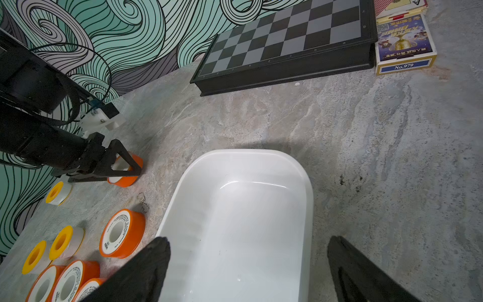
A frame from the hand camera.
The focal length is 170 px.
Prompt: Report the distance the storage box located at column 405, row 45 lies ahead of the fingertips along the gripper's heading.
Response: 20.6cm.

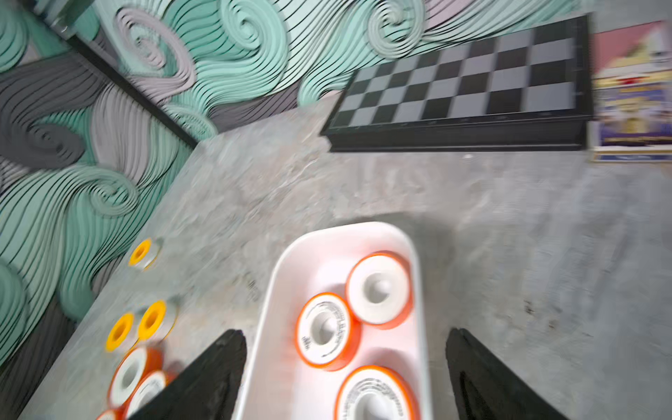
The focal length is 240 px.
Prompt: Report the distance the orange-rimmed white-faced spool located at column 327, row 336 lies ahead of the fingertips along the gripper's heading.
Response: 10.8cm.

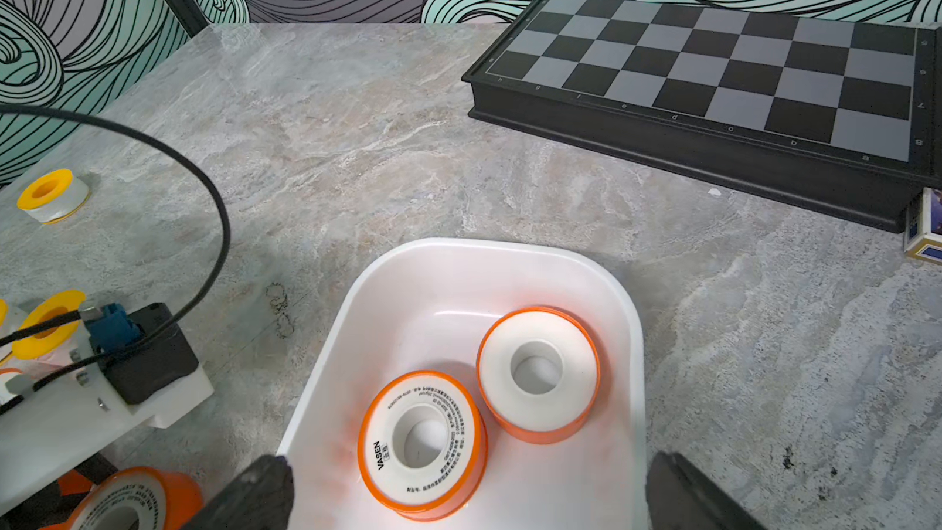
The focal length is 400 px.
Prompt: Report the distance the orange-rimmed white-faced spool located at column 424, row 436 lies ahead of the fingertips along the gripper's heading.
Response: 9.9cm.

